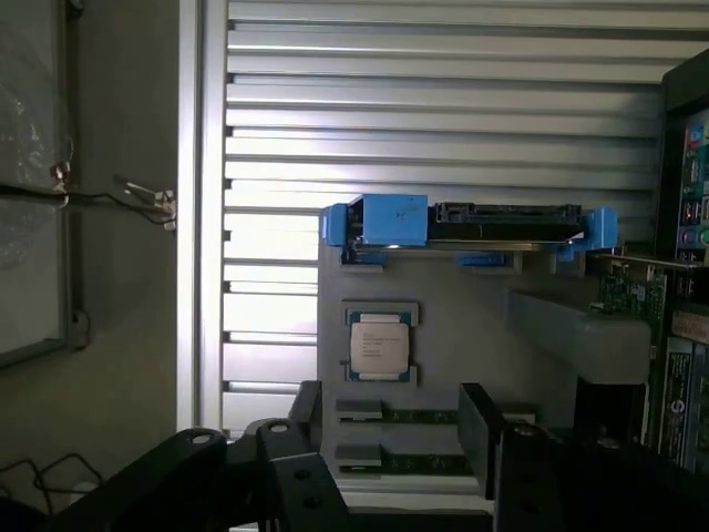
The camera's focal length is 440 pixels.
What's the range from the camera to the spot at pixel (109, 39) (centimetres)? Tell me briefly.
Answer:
Roughly 111.7 centimetres.
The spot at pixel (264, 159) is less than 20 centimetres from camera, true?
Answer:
No.
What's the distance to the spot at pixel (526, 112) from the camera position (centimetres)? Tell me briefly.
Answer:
Around 32.8 centimetres.
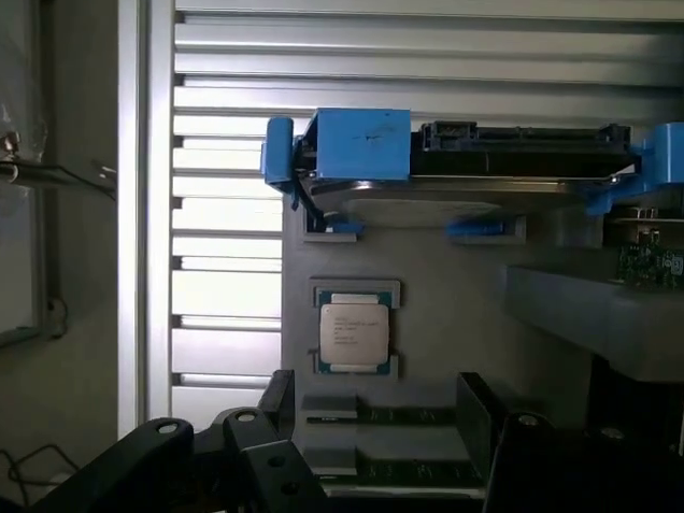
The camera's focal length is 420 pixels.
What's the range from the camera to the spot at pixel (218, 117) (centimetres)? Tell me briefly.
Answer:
Roughly 27.7 centimetres.
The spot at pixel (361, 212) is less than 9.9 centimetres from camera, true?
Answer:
No.
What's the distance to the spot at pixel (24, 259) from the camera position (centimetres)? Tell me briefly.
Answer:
Around 101.7 centimetres.
